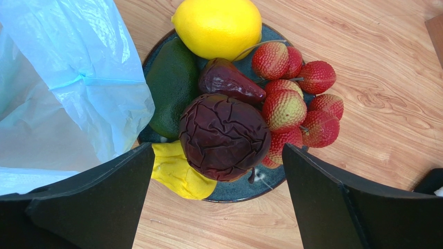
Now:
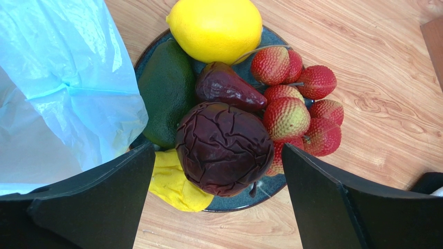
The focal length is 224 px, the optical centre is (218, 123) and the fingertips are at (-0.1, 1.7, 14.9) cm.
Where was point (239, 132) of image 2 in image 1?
[236, 120]
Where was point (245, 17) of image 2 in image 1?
[244, 15]
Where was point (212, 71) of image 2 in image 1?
[214, 66]
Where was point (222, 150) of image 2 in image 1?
[220, 136]
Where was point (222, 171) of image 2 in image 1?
[220, 155]
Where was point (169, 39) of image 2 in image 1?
[174, 38]
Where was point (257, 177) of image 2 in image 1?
[254, 163]
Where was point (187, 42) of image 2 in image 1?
[190, 39]
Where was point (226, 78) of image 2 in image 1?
[226, 73]
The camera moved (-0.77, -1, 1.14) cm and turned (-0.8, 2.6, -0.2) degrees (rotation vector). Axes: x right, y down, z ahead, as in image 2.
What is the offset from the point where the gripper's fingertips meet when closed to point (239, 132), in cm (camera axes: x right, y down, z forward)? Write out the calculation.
Same point in image 1: (236, 120)
Lens distortion: small
With the camera's turn undone = (236, 120) rotated by (0.8, -2.6, 0.2) degrees = (226, 117)
Shift in y = 117 - 132 = -15 px
Pixels from centre = 117 - 123 = -6 px
Depth = (focal length * move down - pixels from centre * move ahead) / shift = (224 * (-1) - (-6) * 1.14) / (-15) = (-224 - (-6.84)) / (-15) = -217.16 / (-15) = 14.5 cm
Right of the camera = (x - centre x) * depth / focal length = (239 - 218) * 14.5 / 224 = 1.4 cm
Down from the camera = (y - centre y) * depth / focal length = (132 - 123) * 14.5 / 224 = 0.6 cm
From the fingertips = (right, down, depth) - fingertips = (1.4, 0.6, 14.5) - (-0.1, 1.7, 14.9) = (1.5, -1.1, -0.4) cm
Between the fingers? maybe
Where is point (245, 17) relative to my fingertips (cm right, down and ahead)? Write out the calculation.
Same point in image 1: (244, 15)
Lens distortion: small, but there's too little parallax to triangulate reliably
Depth ≈ 18.9 cm
Right of the camera ≈ 2.3 cm
Down from the camera ≈ -9.1 cm
From the fingertips = (right, down, depth) - fingertips = (2.3, -9.1, 18.9) - (-0.1, 1.7, 14.9) = (2.4, -10.8, 4.0) cm
Between the fingers? no
